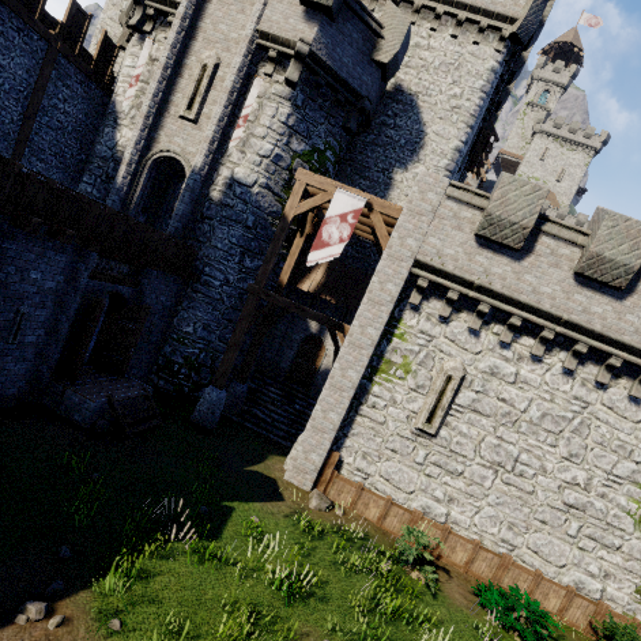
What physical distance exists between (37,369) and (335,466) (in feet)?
30.8

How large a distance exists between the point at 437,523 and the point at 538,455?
3.79m

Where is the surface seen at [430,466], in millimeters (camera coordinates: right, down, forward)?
(3554, 4760, 13878)

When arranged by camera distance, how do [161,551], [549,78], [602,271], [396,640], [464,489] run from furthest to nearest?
[549,78]
[464,489]
[602,271]
[396,640]
[161,551]

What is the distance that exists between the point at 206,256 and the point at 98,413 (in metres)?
7.74

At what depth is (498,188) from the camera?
1303 centimetres

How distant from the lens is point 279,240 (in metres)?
15.6

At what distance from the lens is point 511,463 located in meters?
13.5

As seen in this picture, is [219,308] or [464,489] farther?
[219,308]

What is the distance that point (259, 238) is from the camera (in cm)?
1813

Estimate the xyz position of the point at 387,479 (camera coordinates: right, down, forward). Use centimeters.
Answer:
(218, 530, 1406)

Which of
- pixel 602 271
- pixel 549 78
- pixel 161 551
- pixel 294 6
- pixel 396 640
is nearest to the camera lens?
pixel 161 551

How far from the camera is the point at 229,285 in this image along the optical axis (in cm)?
1791

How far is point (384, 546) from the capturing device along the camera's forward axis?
12.6 m

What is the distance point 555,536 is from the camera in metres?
13.2

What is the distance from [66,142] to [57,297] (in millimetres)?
10291

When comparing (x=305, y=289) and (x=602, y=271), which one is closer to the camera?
(x=602, y=271)

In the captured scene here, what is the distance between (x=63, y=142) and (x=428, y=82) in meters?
15.9

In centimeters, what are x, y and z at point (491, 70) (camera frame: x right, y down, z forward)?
(748, -1087, 2026)

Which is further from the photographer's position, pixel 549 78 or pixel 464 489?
pixel 549 78

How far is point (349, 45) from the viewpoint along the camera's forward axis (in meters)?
17.7

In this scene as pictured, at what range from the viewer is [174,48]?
1765 cm

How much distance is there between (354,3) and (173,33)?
698 cm
